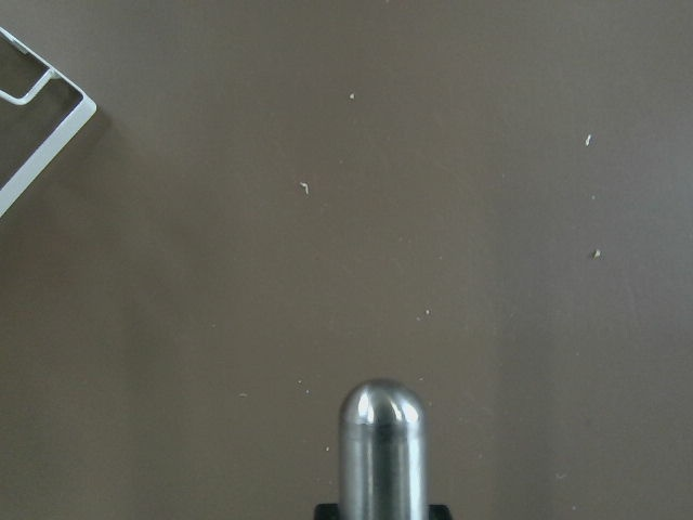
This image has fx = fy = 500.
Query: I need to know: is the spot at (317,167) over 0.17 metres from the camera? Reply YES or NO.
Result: YES
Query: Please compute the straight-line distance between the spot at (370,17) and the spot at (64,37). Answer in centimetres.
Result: Best guess: 18.2 centimetres.
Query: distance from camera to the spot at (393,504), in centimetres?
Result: Estimated at 17.5 centimetres.
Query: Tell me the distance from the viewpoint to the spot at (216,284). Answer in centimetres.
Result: That's 28.5 centimetres.
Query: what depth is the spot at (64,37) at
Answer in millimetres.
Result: Depth: 294 millimetres.
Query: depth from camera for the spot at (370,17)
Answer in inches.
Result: 12.2 inches, roughly.
